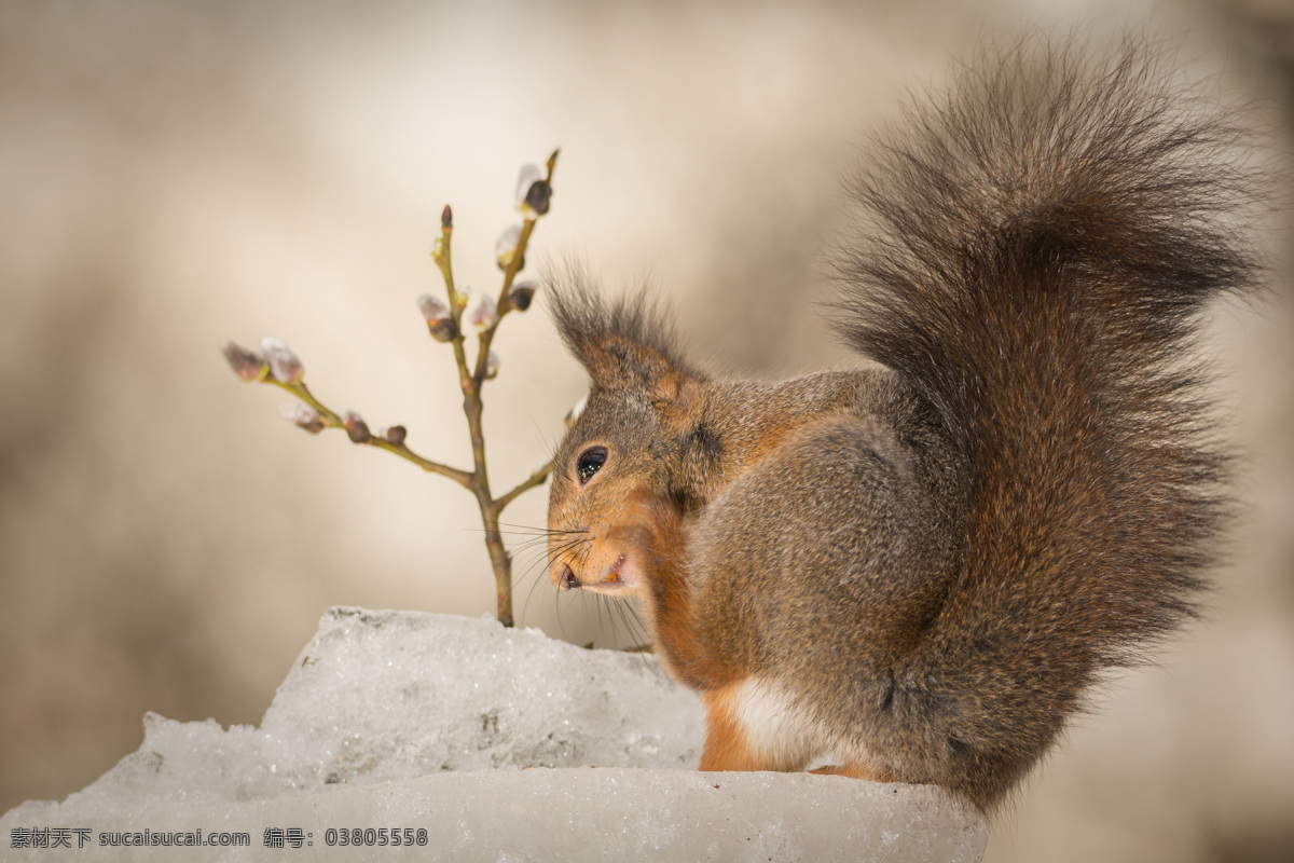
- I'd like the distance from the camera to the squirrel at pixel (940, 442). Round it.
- 38 cm
